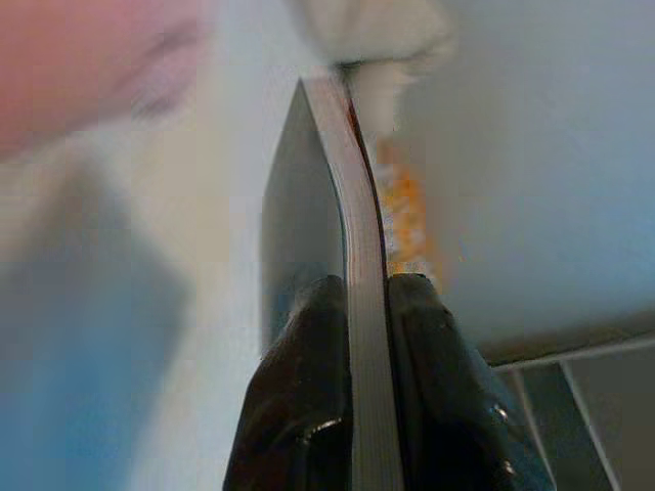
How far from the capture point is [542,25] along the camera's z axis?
35.53 inches

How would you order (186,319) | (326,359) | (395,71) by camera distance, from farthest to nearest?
(395,71) → (186,319) → (326,359)

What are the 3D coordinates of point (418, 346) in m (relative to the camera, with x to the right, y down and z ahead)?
(0.014, 0.017, 0.069)

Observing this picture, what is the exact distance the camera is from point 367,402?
7.4cm

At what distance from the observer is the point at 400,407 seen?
70mm

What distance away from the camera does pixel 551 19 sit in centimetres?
89.5

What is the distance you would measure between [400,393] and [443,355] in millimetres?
11

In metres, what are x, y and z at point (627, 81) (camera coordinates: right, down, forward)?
(0.648, -0.365, 0.903)

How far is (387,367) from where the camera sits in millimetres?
77

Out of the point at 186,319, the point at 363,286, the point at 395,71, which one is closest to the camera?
the point at 363,286

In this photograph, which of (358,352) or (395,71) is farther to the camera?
(395,71)

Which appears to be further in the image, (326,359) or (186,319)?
(186,319)

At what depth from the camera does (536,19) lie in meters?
0.902

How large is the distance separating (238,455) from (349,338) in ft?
0.098

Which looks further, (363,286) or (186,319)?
(186,319)

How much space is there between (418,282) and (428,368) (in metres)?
0.025

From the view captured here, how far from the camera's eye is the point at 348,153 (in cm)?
10.9

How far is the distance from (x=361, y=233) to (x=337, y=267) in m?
0.022

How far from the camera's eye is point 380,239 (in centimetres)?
9.9

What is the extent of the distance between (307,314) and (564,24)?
1083mm

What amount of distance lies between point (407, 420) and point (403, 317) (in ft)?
0.060

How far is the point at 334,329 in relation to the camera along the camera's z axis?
0.238 ft

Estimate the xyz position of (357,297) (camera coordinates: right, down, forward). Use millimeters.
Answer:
(5, 11, 89)
